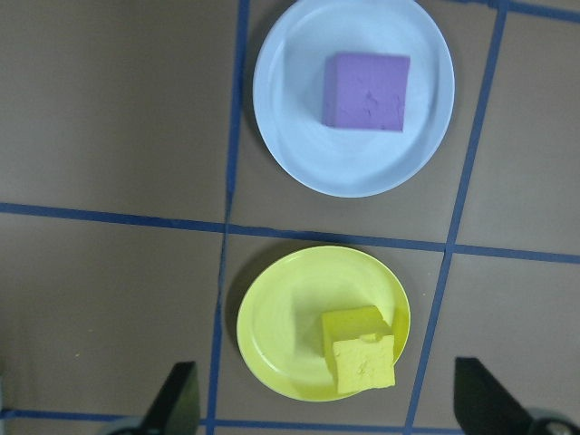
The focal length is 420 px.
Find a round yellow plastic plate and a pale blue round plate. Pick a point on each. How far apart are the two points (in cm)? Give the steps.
Round yellow plastic plate: pixel (282, 326), depth: about 46.0 cm
Pale blue round plate: pixel (290, 109), depth: about 39.5 cm
Difference across the image: about 22.2 cm
Depth difference = 46.0 - 39.5 = 6.5 cm
Distance = sqrt(difference across the image^2 + depth difference^2) = sqrt(22.2^2 + 6.5^2) = 23.1 cm
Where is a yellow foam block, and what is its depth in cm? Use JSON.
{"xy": [361, 349], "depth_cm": 39.9}
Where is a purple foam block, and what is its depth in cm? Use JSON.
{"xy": [366, 91], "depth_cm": 33.4}
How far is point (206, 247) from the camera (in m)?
0.431
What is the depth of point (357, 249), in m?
0.447
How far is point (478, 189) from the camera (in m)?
0.440
